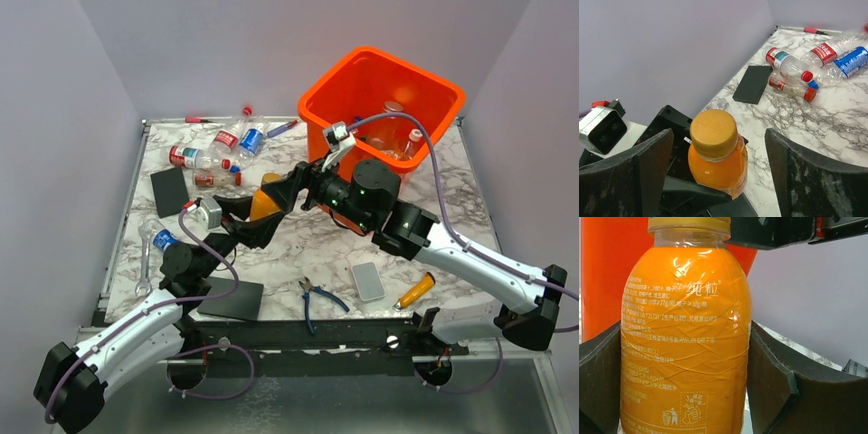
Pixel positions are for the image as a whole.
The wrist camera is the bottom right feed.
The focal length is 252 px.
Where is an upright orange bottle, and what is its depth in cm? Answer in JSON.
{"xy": [683, 327], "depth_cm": 9.5}
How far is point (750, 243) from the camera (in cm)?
18.7
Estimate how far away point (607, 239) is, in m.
0.308
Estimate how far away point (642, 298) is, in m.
0.100
